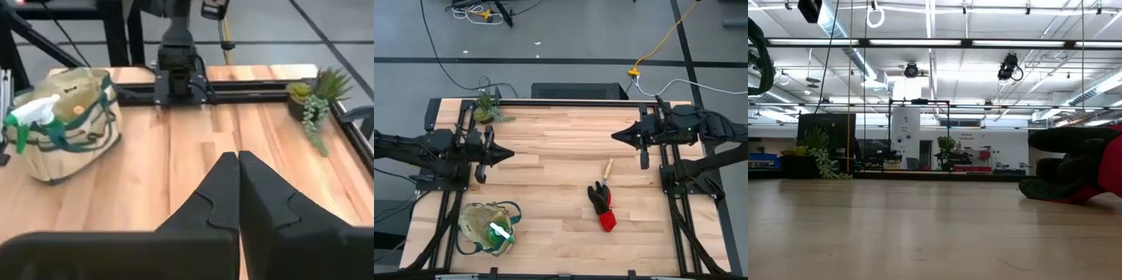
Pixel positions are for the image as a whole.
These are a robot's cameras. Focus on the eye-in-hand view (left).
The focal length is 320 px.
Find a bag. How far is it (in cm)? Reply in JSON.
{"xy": [72, 124], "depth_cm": 51.1}
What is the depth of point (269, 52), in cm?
291.5
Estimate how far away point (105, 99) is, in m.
0.581
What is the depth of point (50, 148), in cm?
51.4
